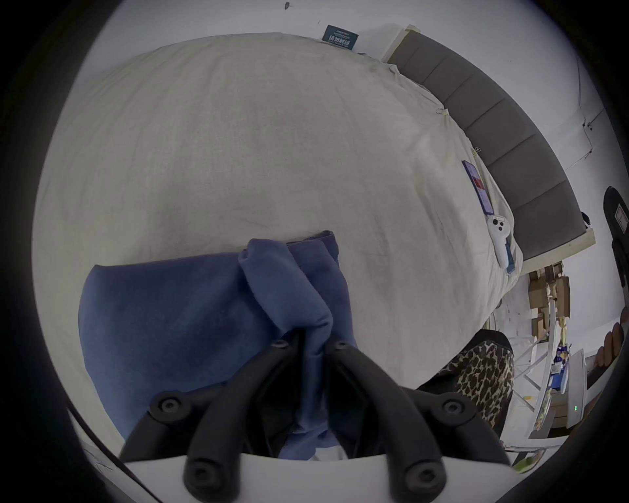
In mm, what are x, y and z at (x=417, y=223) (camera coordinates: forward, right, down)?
(221, 136, -38)

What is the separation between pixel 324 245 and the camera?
0.150 metres

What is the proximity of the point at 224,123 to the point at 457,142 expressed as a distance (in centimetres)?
62.1

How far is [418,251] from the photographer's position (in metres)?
0.207

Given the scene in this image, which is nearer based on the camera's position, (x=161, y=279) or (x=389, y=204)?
(x=161, y=279)

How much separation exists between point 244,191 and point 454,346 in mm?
331

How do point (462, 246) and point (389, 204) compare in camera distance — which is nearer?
point (389, 204)

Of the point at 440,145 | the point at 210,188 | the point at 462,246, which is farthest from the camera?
the point at 440,145

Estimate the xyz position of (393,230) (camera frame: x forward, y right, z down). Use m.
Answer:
(0.201, 0.091, -0.025)

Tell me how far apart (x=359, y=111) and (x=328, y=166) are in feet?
0.571

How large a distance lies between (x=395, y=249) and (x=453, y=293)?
0.421ft

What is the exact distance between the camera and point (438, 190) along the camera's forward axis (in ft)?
0.879

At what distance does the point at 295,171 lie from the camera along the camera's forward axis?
7.03 inches

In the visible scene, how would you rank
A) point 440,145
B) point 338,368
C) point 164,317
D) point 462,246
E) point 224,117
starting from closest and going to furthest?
point 338,368, point 164,317, point 224,117, point 462,246, point 440,145

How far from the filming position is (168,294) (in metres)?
0.103

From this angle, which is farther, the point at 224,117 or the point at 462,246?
the point at 462,246

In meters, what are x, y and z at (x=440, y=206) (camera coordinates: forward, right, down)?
(0.255, 0.206, -0.076)

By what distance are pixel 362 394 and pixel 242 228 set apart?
0.140 m

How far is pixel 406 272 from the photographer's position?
0.629 ft

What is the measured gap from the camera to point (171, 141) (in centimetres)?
13.9

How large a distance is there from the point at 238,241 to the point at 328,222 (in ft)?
0.273

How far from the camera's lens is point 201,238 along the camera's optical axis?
0.429 feet

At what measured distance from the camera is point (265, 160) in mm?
170
